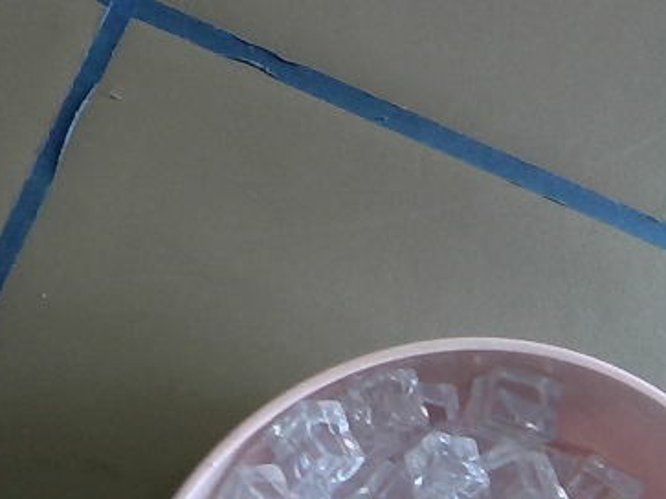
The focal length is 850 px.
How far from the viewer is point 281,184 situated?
1.114 ft

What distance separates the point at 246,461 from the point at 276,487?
0.044 feet

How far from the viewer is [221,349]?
33.4 cm

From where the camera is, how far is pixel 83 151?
32.9 centimetres

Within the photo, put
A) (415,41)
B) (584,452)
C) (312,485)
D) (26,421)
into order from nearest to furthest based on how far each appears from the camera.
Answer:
(312,485)
(584,452)
(26,421)
(415,41)

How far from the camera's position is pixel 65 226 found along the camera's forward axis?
327 mm

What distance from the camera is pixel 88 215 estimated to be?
328mm

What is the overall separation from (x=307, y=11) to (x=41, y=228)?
138 millimetres

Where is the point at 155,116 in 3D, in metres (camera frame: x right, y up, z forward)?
(-0.071, 0.053, 0.333)

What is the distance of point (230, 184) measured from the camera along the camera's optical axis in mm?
337

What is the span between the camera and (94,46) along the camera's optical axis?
33.1 centimetres

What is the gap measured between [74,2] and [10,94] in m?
0.045

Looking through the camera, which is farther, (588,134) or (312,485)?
(588,134)

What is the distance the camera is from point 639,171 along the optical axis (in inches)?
14.20

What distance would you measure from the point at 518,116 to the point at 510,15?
4.2 centimetres

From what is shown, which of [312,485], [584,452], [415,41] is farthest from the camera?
[415,41]

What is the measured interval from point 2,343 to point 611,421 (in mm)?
222

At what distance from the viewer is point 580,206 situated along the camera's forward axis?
14.04 inches

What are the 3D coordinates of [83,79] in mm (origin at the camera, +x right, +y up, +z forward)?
(-99, 68, 330)

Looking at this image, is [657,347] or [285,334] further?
[657,347]

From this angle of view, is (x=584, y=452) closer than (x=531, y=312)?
Yes

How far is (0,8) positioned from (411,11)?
166 millimetres

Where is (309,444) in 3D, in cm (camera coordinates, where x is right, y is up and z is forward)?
(-0.8, -6.4, 28.1)
